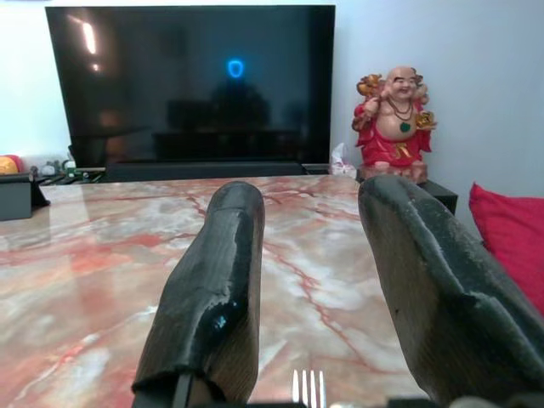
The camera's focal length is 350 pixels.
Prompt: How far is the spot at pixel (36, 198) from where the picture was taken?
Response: 65.3 centimetres.

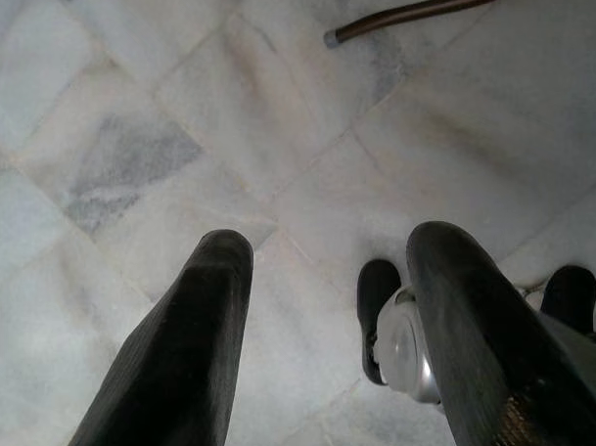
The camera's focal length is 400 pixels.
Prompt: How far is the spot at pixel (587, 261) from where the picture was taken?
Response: 59.6 centimetres.

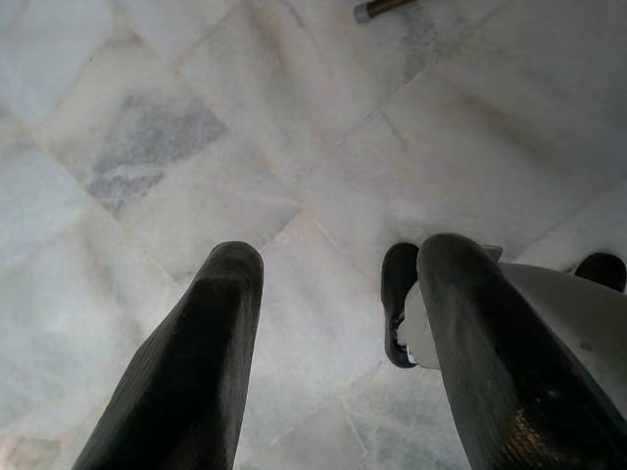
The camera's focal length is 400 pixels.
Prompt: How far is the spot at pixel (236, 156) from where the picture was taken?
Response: 64.2 centimetres.

